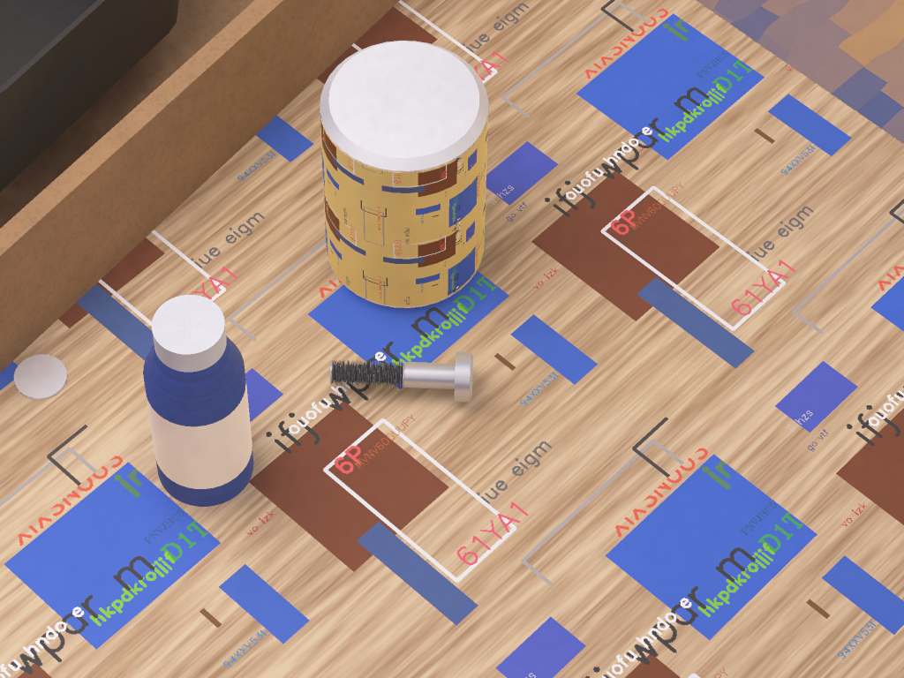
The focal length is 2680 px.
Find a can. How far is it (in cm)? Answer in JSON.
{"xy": [404, 172], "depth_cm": 115.4}
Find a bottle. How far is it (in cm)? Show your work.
Location: (198, 403)
Edges: (147, 407), (246, 393)
Apparent span = sqrt((246 - 147)**2 + (407 - 393)**2) = 100 px
Physical span ~ 4.2 cm
Distance = focal length * physical span / apparent span = 2680 * 4.2 / 100 = 112.6 cm
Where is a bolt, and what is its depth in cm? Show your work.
Location: (411, 374)
Edges: (330, 376), (472, 376)
Apparent span = 472 - 330 = 142 px
Physical span ~ 6.4 cm
Distance = focal length * physical span / apparent span = 2680 * 6.4 / 142 = 120.8 cm
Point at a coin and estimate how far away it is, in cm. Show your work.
Location: (40, 377)
Edges: (13, 377), (66, 377)
Apparent span = 66 - 13 = 53 px
Physical span ~ 2.4 cm
Distance = focal length * physical span / apparent span = 2680 * 2.4 / 53 = 121.4 cm
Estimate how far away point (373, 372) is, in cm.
120.1
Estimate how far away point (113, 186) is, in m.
1.212
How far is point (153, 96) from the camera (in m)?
1.215
